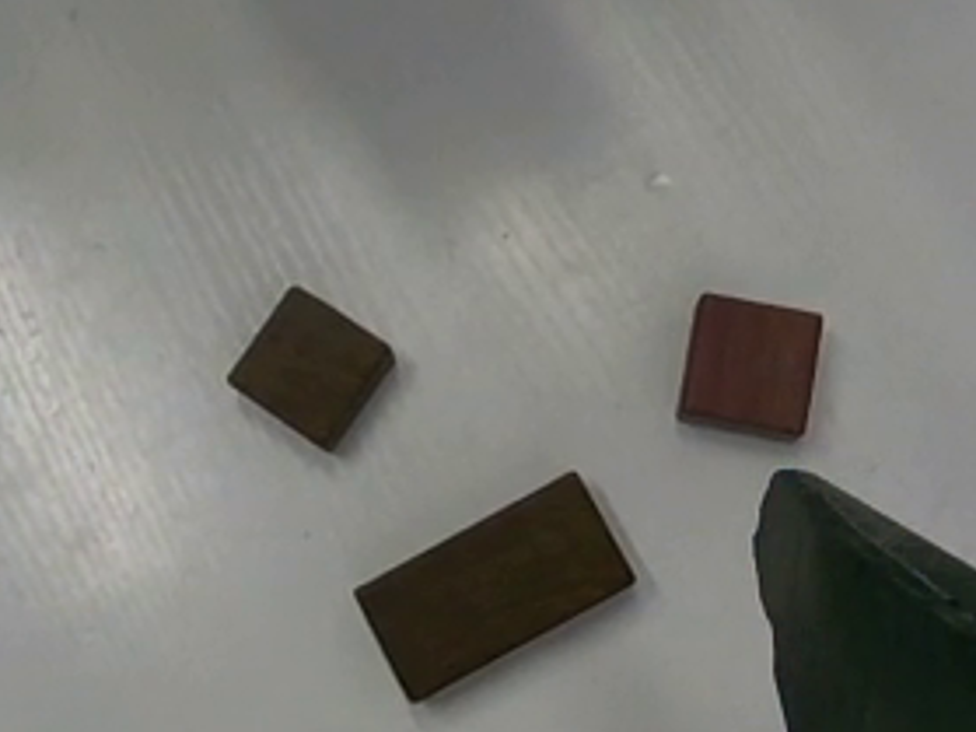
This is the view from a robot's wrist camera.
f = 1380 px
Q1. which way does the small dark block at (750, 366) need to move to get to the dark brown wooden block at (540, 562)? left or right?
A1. left

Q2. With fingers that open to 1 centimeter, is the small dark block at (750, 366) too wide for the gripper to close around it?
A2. yes

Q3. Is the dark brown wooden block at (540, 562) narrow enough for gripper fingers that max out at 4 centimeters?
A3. yes

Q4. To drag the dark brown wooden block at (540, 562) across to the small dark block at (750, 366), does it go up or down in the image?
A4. up

